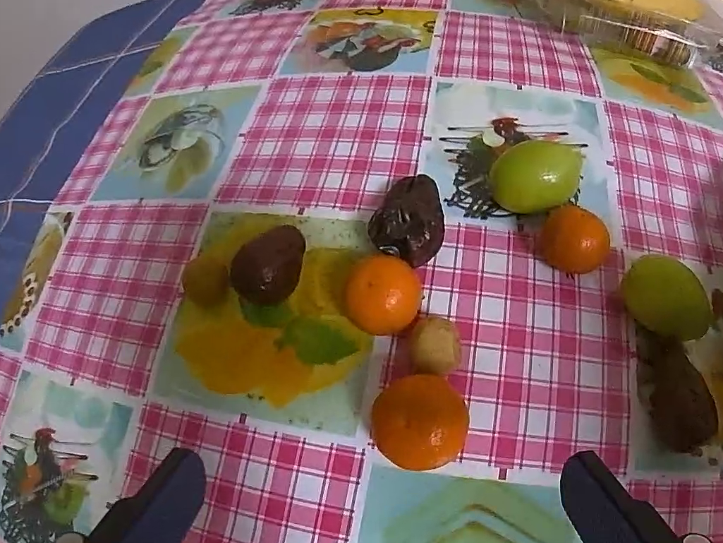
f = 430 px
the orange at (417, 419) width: 4 centimeters
